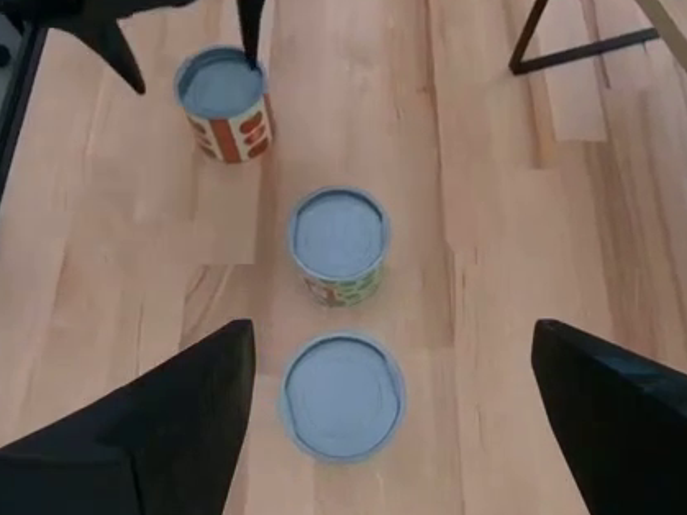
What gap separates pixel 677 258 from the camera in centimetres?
38.3

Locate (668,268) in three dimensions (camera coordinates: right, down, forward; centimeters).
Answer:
(23.6, 0.8, 38.1)

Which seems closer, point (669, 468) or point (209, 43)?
point (669, 468)

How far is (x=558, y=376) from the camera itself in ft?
0.318

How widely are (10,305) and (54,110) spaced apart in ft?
0.535

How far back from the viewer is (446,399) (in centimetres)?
35.0

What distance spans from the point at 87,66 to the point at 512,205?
367 millimetres

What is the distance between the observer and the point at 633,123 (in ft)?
1.390

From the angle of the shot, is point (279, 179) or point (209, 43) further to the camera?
point (209, 43)

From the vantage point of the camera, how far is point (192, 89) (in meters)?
0.376

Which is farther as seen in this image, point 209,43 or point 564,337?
point 209,43

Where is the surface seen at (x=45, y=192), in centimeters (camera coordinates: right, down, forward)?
(-22.6, -4.9, 40.2)

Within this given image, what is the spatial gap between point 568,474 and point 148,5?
0.355 m

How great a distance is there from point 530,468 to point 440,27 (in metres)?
0.359

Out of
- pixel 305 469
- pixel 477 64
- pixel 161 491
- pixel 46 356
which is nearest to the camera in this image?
pixel 161 491

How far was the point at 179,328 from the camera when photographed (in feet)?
1.201

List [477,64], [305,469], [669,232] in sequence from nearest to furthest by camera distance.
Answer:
[305,469]
[669,232]
[477,64]

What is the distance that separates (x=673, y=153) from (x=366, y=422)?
333 mm

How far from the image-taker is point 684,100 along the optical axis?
0.432m

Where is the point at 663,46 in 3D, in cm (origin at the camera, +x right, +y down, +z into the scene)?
(27.9, -18.4, 45.2)

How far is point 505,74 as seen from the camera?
0.441m

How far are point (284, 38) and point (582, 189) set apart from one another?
0.277 meters

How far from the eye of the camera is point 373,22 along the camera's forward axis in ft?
1.512
